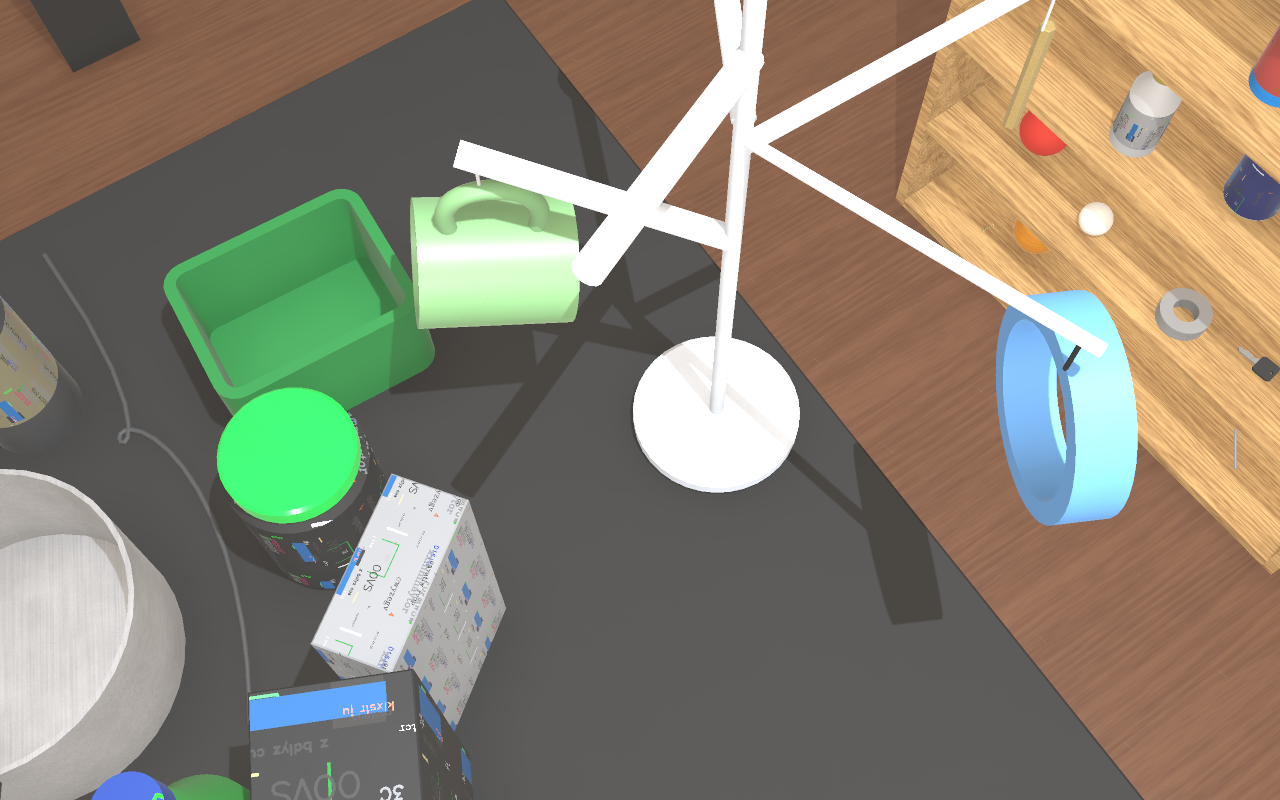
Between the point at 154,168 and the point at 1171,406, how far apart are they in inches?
55.78

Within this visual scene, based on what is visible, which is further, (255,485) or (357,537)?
(357,537)

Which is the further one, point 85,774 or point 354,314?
point 354,314

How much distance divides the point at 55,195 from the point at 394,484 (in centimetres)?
163.3

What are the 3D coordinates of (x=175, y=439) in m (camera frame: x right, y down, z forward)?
(-0.291, 0.025, 0.861)

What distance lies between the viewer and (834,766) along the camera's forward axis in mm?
772

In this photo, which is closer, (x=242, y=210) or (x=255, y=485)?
(x=255, y=485)

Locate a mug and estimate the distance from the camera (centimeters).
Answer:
[493, 257], 69.8 centimeters

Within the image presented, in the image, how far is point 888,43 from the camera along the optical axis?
7.091 feet

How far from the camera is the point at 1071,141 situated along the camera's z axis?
161.5 centimetres

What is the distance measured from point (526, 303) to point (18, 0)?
187.3 cm

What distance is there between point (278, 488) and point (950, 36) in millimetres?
399

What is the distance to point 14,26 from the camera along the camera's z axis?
7.198 feet

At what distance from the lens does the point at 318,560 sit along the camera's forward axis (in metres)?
0.77

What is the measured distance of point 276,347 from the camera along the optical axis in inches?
34.81

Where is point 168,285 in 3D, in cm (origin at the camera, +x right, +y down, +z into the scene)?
(-28.3, -6.9, 82.4)

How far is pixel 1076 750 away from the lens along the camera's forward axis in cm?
77.4

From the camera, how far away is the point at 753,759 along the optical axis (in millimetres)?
774
